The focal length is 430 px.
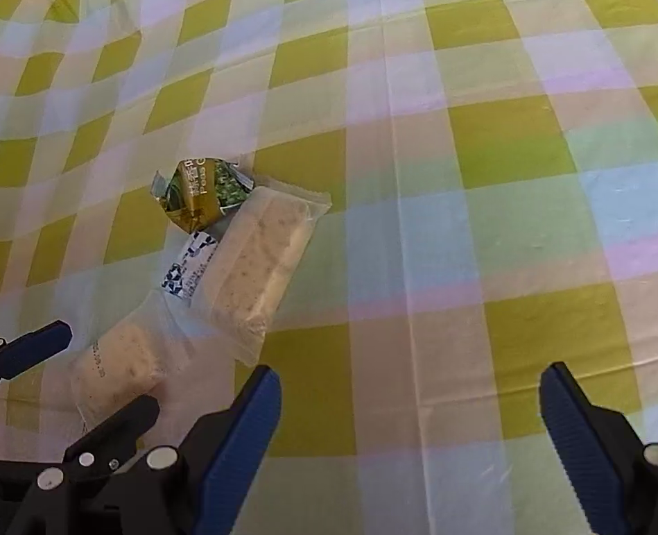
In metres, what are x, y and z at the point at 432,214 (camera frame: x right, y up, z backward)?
(0.046, 0.024, -0.188)

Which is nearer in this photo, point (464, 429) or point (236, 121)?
point (464, 429)

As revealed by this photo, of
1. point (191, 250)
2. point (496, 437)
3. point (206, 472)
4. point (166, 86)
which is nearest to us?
point (206, 472)

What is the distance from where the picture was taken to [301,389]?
0.576 feet

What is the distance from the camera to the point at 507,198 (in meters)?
0.178

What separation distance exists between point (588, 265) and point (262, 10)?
0.324 m

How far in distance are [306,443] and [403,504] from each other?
0.152 ft

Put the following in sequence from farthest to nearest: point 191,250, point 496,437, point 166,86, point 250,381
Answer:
point 166,86, point 191,250, point 496,437, point 250,381

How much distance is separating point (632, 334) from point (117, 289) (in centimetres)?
27.1

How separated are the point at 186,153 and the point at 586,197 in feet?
0.795

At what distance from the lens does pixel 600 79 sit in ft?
0.612

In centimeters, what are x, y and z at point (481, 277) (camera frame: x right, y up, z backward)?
(6.2, -0.4, -16.8)

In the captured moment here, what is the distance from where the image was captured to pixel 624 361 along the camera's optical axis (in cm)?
13.2

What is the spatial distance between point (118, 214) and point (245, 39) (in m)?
0.170

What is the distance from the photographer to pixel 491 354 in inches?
6.05

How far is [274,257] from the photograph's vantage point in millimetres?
189

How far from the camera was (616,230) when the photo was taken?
0.153 metres

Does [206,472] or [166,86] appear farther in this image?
[166,86]

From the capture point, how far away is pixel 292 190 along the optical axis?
0.200 m

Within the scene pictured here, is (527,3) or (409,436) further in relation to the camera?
(527,3)

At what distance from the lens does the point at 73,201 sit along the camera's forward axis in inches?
12.14

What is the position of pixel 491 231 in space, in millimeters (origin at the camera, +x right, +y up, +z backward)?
(69, 16, -174)

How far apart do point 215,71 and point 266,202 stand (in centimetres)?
17.6
